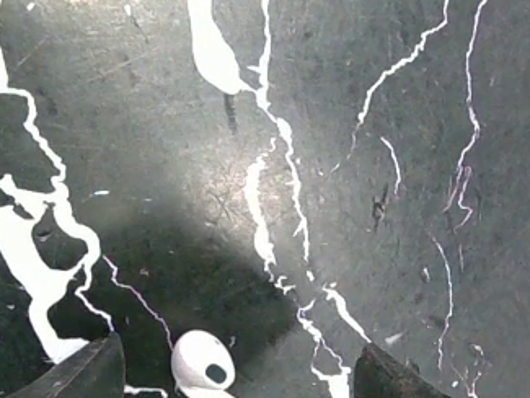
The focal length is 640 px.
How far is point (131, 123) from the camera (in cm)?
13.6
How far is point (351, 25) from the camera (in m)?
0.147
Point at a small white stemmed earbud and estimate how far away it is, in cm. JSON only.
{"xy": [201, 362], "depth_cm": 16.0}
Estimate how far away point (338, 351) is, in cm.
17.5
